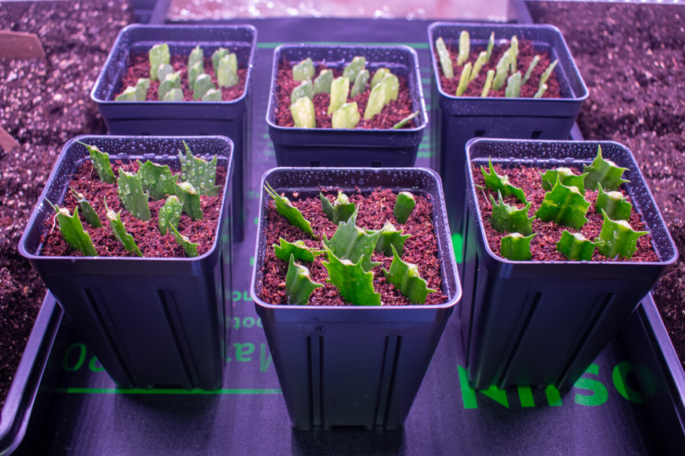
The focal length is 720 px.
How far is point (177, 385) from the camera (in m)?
0.40
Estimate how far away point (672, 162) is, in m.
0.45
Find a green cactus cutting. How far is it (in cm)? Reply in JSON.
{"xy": [351, 279], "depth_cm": 30.6}
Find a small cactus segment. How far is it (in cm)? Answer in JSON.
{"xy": [353, 243], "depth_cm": 32.6}
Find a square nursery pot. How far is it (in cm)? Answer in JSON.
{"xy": [353, 336], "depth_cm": 31.5}
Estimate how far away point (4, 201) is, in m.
0.42
